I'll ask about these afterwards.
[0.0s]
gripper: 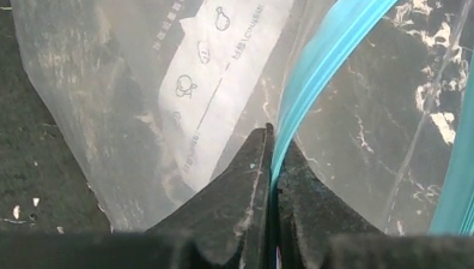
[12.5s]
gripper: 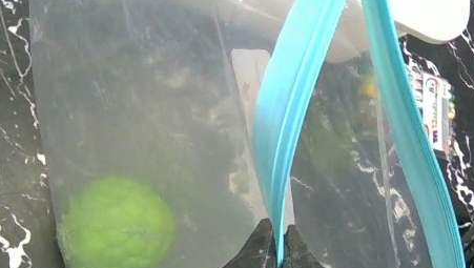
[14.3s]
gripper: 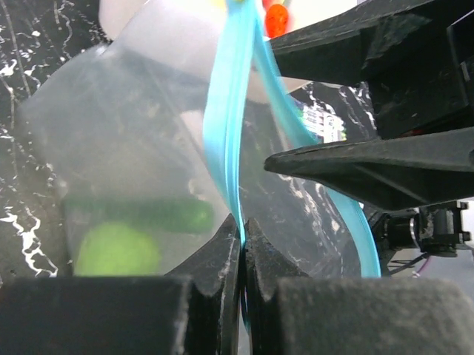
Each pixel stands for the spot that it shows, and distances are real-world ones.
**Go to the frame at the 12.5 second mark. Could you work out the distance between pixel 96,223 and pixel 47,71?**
About 12.9 centimetres.

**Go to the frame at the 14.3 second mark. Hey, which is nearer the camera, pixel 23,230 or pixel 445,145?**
Pixel 445,145.

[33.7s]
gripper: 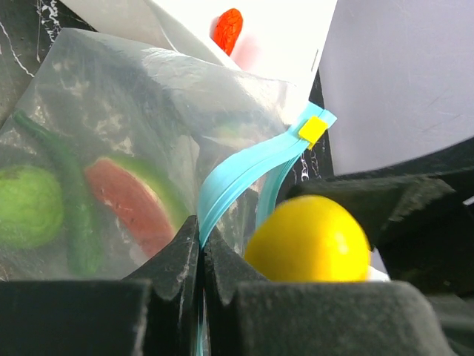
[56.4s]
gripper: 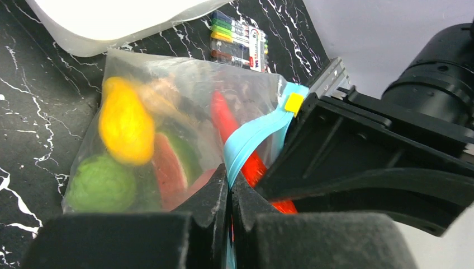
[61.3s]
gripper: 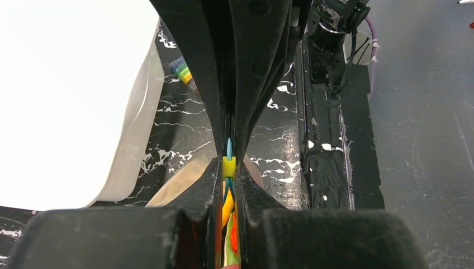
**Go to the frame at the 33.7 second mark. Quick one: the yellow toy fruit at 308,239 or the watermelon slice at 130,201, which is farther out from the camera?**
The watermelon slice.

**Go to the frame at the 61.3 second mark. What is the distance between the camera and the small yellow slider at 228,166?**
About 13.6 centimetres.

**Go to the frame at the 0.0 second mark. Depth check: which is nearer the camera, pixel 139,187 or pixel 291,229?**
Pixel 291,229.

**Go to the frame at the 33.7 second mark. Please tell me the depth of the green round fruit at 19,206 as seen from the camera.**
About 27.2 centimetres.

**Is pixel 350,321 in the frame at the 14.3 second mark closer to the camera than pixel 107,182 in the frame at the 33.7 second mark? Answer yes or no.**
Yes.

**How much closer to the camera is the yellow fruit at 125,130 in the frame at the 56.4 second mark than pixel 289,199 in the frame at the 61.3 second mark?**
13.7 centimetres.

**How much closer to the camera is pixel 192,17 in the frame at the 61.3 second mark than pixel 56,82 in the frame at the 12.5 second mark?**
27.7 centimetres.

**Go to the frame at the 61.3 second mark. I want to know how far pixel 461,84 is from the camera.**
About 46.7 centimetres.

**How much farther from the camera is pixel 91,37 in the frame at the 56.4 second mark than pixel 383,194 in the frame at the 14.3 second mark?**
4.7 centimetres.

